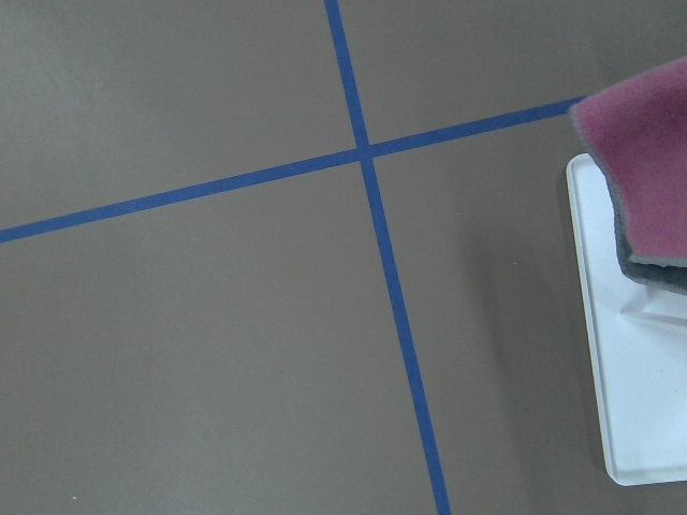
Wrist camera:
- How far does the surface at x=391, y=369 lie from the point of view of this shot (m)?
= 0.382
- What is the depth value of the surface at x=380, y=185 (m)?
= 0.383
- Not the pixel distance, the real one: how far is the surface at x=254, y=406 from the surface at x=53, y=259 (m)?
= 0.203
